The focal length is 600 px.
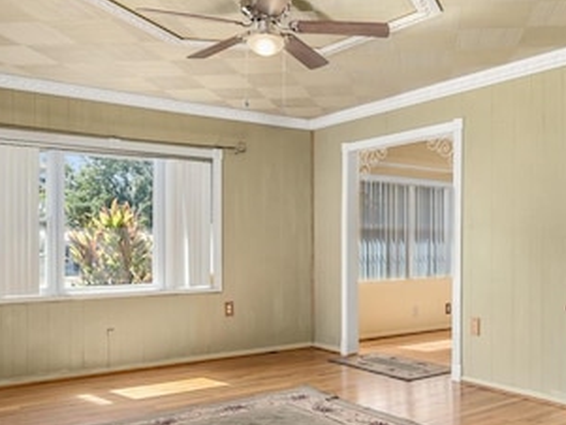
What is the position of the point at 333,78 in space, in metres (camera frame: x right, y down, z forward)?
(0.44, -1.10, 4.93)

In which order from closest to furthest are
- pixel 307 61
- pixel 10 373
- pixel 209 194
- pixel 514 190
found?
pixel 307 61 < pixel 514 190 < pixel 10 373 < pixel 209 194

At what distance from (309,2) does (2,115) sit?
3.07 m

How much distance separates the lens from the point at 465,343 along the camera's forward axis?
4779mm

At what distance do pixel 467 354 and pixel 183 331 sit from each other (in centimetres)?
277

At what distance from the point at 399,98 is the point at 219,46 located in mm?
2503

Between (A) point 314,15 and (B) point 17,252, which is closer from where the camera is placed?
(A) point 314,15

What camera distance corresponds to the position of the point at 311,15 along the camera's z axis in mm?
3585

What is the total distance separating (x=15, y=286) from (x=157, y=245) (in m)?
1.26

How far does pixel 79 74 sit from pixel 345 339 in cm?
349

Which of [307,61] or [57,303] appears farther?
[57,303]

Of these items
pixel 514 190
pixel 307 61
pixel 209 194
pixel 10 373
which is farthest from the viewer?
pixel 209 194

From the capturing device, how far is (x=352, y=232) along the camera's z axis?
627 cm

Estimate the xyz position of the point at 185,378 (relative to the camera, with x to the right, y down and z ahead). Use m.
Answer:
(-0.81, 1.44, 5.27)

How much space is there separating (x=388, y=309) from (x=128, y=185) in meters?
3.45

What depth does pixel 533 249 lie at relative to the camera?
4.24 metres

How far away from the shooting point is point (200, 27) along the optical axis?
391cm

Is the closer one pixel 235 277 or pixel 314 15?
pixel 314 15

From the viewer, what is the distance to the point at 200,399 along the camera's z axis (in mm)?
4519

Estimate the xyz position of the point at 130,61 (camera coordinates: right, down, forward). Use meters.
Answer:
(-1.10, -1.12, 4.69)

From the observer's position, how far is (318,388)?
15.5 feet

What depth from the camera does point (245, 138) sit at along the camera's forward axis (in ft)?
21.0

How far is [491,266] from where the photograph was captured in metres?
4.59
